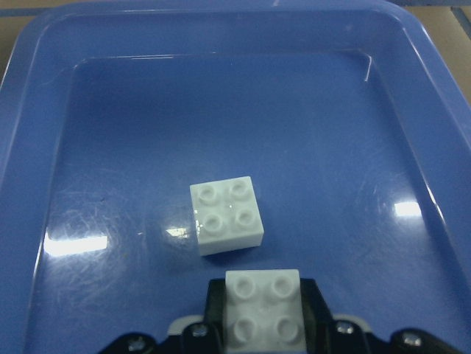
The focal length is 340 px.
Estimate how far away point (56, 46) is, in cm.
22.3
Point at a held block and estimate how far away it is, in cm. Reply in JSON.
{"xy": [264, 309], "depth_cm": 13.9}
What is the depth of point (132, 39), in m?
0.239
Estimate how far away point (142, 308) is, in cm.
16.1
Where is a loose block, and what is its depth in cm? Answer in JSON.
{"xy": [227, 214], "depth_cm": 16.5}
